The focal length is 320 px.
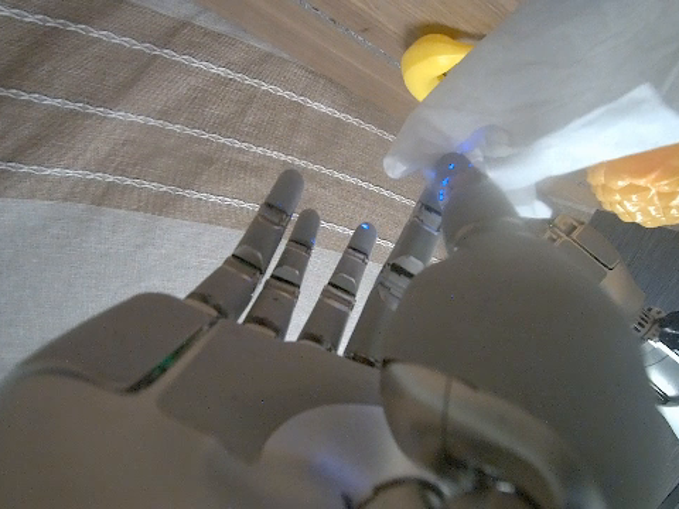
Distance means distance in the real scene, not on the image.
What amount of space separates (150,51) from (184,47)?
5.4 cm

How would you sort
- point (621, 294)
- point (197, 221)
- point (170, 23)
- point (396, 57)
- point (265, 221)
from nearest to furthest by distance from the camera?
point (265, 221), point (621, 294), point (396, 57), point (170, 23), point (197, 221)

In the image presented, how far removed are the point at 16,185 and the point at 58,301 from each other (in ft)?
0.682

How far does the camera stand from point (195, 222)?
637mm

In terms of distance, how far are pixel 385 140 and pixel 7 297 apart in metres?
0.792

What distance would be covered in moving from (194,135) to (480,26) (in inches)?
19.98

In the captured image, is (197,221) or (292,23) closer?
(292,23)

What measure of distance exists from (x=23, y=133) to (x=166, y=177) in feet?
0.689

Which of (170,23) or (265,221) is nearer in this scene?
(265,221)

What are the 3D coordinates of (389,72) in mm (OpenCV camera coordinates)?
(70, -233, 449)

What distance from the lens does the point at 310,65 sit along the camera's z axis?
59.4 cm

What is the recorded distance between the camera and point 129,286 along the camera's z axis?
2.102 ft

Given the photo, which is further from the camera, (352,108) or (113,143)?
(352,108)

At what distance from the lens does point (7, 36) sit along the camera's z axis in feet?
1.587

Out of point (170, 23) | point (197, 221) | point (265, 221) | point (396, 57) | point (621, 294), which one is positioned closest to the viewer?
point (265, 221)

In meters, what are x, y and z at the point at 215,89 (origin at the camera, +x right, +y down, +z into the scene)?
(-0.223, -0.274, 0.579)

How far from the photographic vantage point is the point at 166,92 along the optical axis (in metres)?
0.558

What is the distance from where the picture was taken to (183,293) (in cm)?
67.4

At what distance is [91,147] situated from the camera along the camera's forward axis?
0.551 metres

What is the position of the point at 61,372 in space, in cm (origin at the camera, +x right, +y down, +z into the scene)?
(-4.8, 1.9, 5.4)

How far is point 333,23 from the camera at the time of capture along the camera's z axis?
369 mm

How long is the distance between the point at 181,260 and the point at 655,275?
2.220m

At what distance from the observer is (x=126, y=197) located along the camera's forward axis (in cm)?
59.1
